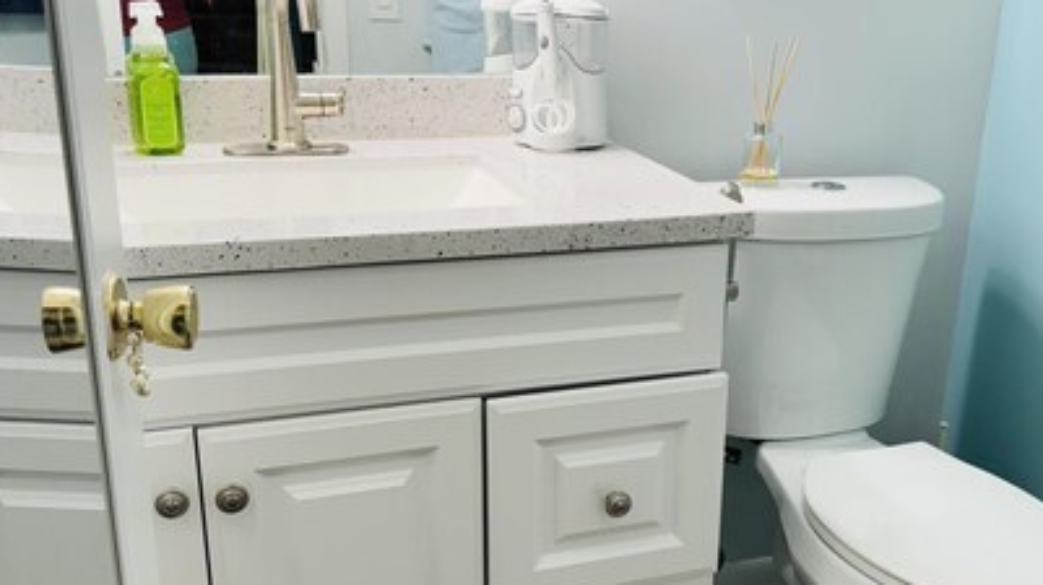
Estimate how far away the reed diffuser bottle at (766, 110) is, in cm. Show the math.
Opposite edges: (776, 41), (768, 183)
Actual span ≈ 23.2 cm
Span in pixels = √((776 − 768)² + (183 − 41)²) = 142 px
Focal length ≈ 1130 px
Distance from the camera = focal length × actual span / span in pixels = 1130 × 23.2 / 142 = 184.6 cm
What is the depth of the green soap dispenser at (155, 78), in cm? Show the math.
Opposite edges: (144, 0), (161, 156)
Actual span ≈ 20.6 cm
Span in pixels = √((161 − 144)² + (156 − 0)²) = 157 px
Distance from the camera = focal length × actual span / span in pixels = 1130 × 20.6 / 157 = 148.3 cm
